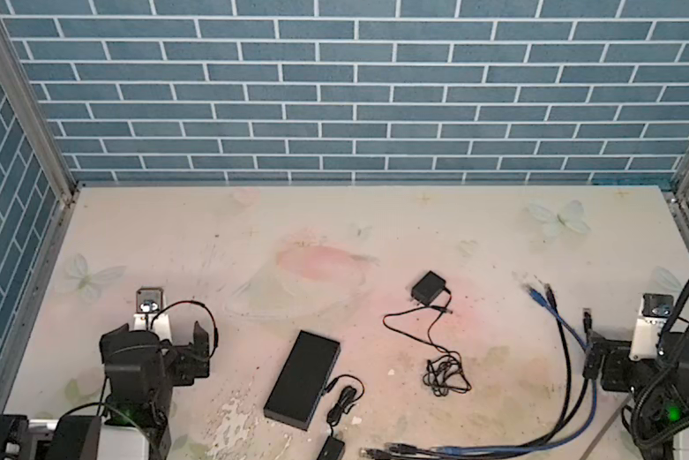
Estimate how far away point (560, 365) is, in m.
0.986
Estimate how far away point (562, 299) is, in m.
1.081
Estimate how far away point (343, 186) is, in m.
1.275
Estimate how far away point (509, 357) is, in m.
1.005
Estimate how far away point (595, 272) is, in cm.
112.4
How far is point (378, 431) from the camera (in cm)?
92.9
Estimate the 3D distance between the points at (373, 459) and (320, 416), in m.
0.099
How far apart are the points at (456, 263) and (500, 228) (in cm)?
11.6
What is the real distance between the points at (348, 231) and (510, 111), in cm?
35.8
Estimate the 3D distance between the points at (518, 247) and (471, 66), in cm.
32.9
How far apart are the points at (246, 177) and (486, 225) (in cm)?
47.3
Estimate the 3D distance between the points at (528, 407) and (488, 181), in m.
0.486
